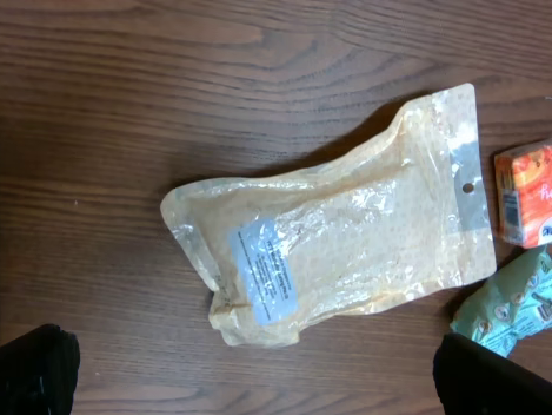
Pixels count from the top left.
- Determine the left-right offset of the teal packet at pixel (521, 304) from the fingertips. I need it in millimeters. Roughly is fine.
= right: 213
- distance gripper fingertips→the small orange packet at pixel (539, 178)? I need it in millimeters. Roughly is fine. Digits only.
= 290
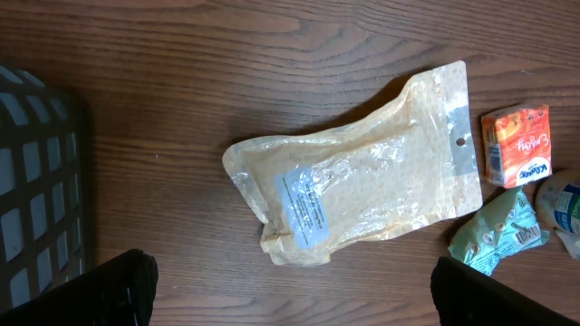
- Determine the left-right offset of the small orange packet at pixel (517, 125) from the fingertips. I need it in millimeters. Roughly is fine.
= right: 215
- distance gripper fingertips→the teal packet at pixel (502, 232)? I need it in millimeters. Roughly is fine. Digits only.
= 290
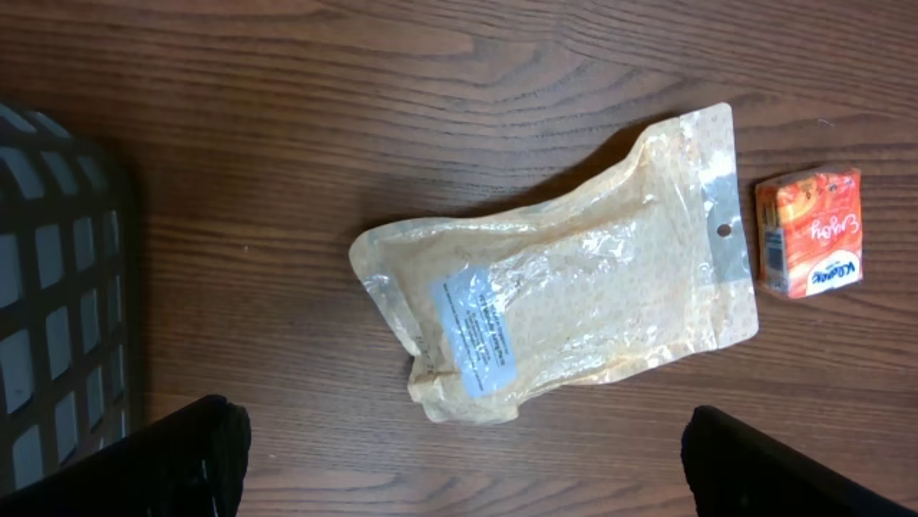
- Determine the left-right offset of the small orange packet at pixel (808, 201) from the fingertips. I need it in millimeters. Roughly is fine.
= right: 212
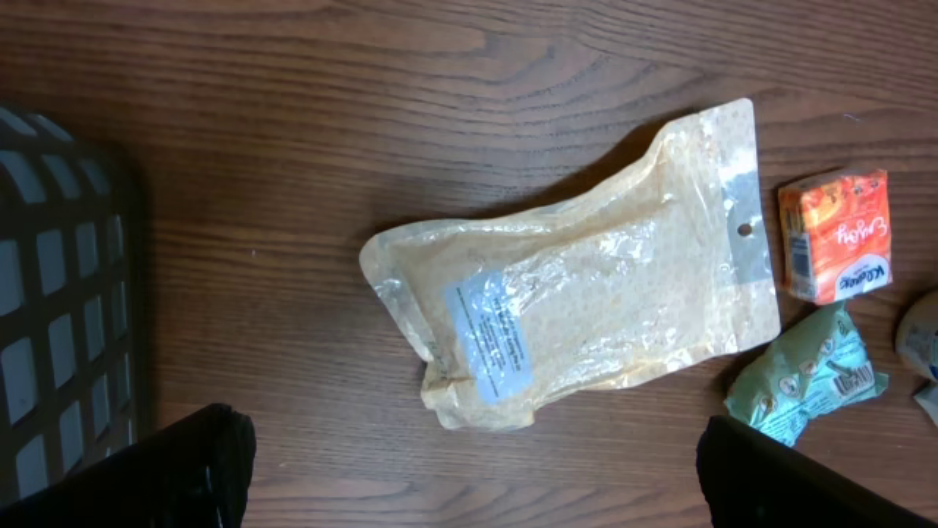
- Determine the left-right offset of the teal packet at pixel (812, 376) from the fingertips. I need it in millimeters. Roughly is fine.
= right: 214
